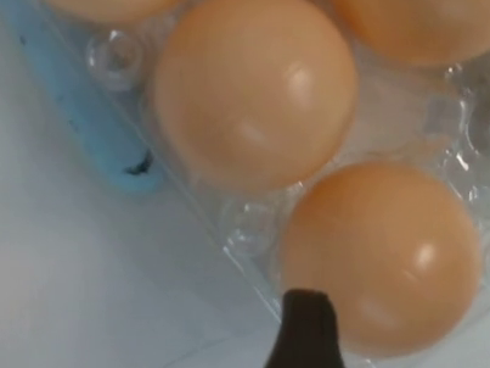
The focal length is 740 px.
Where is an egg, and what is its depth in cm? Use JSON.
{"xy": [381, 257], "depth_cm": 14.8}
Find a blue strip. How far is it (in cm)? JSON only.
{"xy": [79, 116], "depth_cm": 20.0}
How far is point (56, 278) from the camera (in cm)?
21.8
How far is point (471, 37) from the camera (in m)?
0.15
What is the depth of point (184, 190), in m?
0.21
